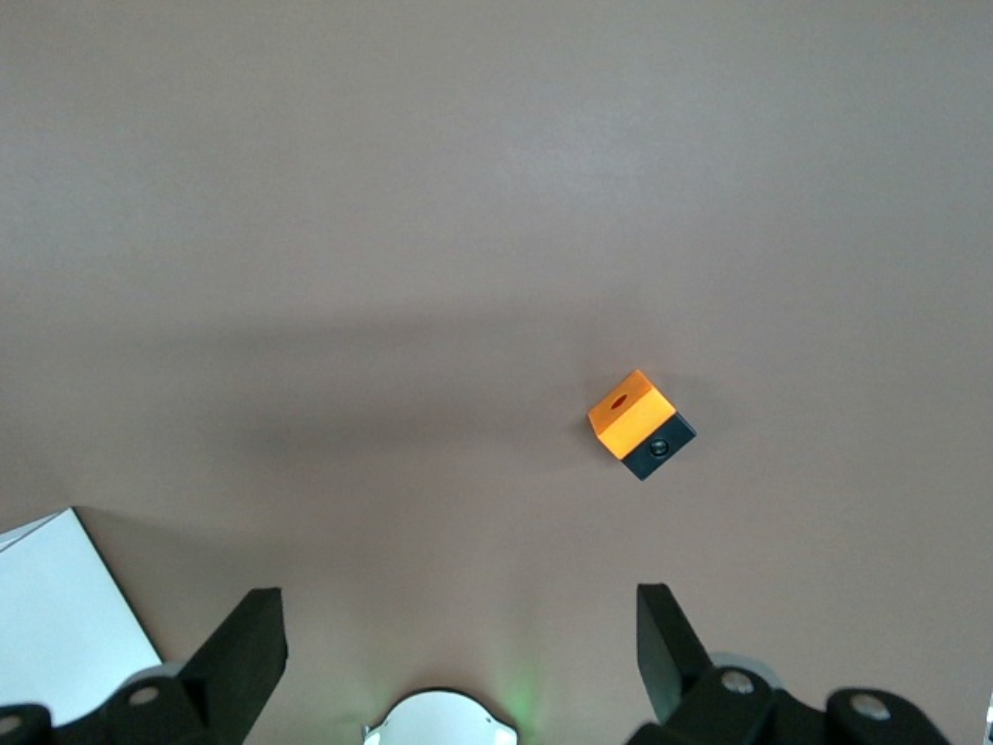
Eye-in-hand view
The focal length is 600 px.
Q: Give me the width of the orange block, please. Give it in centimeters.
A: 7.1 centimeters
